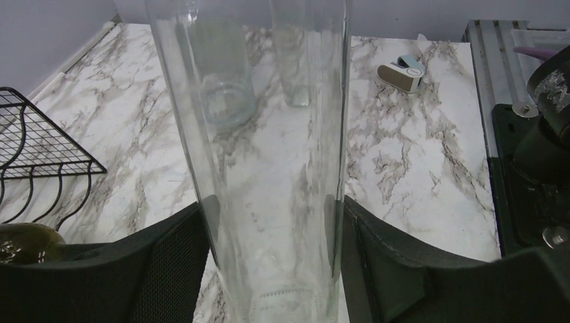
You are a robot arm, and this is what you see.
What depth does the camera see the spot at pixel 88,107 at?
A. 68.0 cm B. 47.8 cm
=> B. 47.8 cm
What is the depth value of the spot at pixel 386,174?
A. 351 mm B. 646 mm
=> A. 351 mm
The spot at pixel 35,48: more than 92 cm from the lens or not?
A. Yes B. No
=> B. No
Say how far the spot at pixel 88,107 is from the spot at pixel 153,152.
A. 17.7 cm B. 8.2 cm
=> A. 17.7 cm
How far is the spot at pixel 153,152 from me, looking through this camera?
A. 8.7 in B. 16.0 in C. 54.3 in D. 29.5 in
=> B. 16.0 in
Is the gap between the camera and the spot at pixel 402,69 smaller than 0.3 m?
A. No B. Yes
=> A. No
